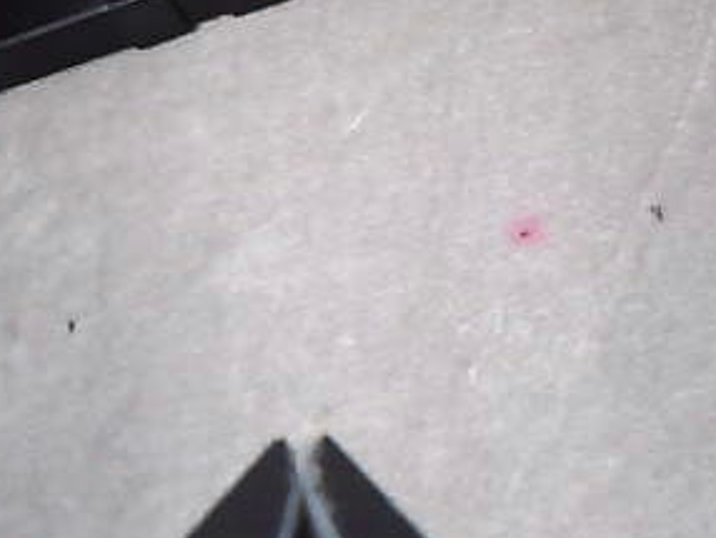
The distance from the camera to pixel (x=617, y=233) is thirty-two centimetres.
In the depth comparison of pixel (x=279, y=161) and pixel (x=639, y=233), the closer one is pixel (x=639, y=233).
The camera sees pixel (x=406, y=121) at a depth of thirty-six centimetres.
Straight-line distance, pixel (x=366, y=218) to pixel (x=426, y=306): four centimetres.
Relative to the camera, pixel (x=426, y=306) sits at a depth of thirty-four centimetres.
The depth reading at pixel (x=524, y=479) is thirty-one centimetres.
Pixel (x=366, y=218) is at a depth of thirty-six centimetres.
